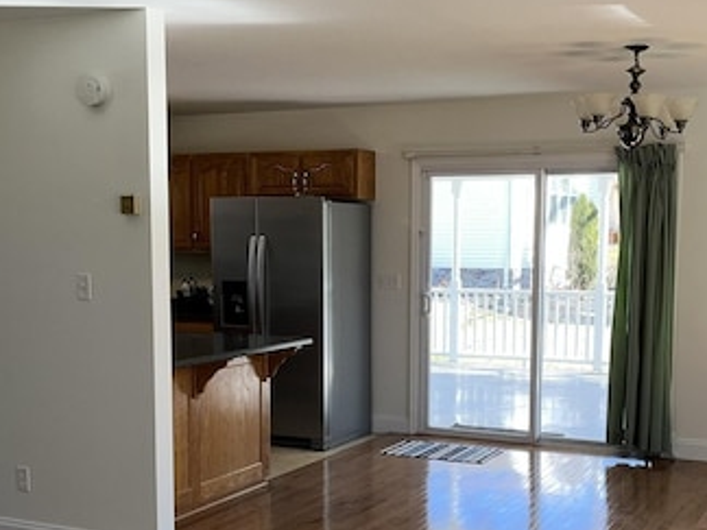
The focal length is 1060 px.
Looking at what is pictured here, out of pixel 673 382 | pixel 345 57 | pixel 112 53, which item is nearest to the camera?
pixel 112 53

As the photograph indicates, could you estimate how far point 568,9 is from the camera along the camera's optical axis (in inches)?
167

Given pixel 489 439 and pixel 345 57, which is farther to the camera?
pixel 489 439

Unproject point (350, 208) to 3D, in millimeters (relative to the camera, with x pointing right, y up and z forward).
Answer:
(-21, 385, 7345)

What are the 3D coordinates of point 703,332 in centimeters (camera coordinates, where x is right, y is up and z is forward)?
(223, -43, 663)

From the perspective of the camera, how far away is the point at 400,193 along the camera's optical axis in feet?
24.8

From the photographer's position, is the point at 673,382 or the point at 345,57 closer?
the point at 345,57

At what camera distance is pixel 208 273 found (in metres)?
8.25

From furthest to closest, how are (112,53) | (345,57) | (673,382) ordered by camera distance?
(673,382)
(345,57)
(112,53)

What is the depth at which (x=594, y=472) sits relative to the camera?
250 inches

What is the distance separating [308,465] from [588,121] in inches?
108

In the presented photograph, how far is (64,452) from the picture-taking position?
185 inches

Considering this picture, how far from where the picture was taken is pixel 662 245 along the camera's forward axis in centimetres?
663

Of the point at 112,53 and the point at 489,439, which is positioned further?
the point at 489,439

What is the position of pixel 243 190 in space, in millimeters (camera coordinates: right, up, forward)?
(-801, 533, 7797)

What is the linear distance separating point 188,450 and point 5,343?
1067mm

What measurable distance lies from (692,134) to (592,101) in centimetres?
161

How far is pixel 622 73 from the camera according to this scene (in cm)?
605

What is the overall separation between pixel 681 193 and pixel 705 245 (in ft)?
1.19

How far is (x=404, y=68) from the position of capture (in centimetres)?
585

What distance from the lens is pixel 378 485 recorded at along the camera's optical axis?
237 inches

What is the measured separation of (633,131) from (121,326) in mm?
2870

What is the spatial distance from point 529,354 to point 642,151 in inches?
62.5
